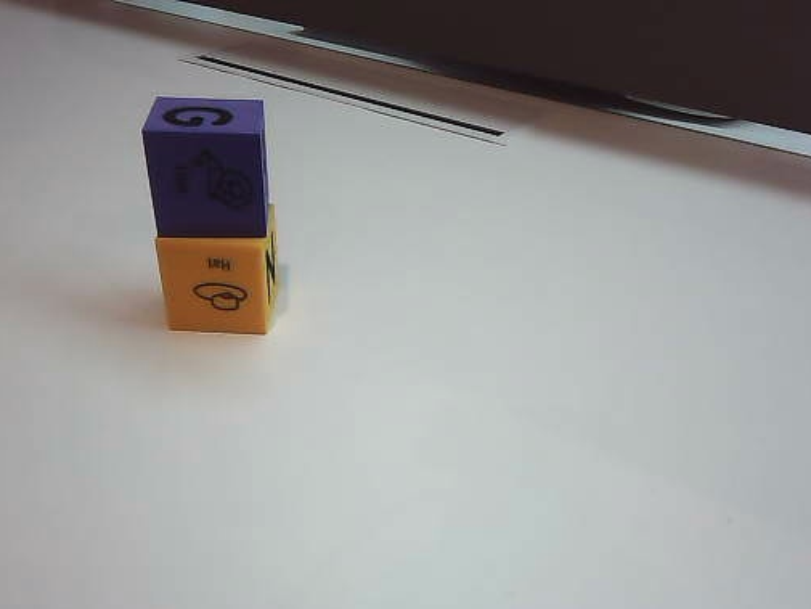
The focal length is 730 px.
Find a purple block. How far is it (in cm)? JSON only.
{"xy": [204, 143], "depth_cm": 32.2}
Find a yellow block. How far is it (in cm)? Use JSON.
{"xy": [217, 280], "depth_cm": 35.8}
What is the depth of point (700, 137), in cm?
67.5
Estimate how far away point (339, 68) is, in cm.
79.6
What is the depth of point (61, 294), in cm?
39.4
